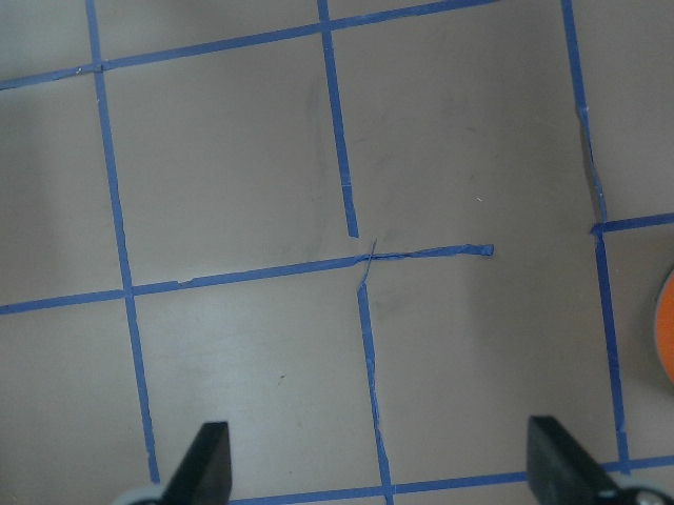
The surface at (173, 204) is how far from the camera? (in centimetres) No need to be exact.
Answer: Around 51 centimetres.
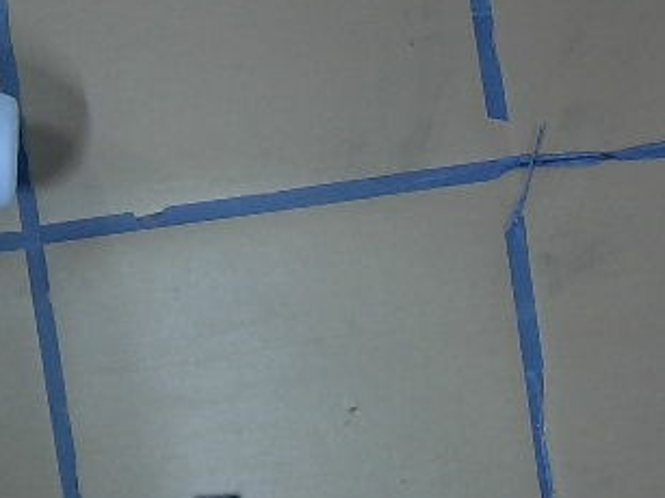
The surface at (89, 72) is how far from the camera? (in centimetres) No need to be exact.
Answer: Around 52 centimetres.
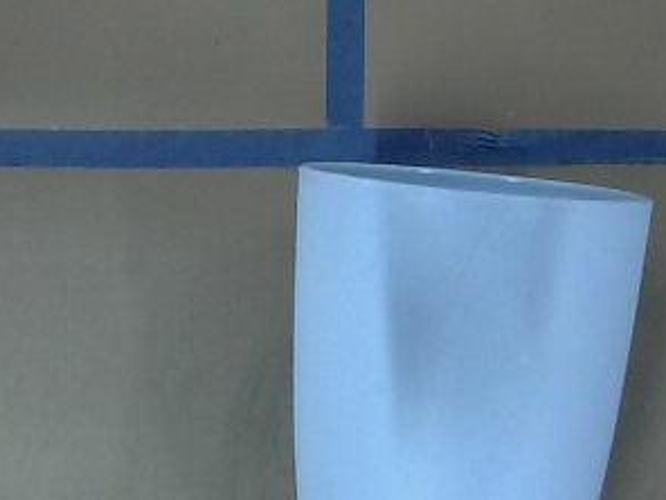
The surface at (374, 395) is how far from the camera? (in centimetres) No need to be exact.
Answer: Around 21 centimetres.
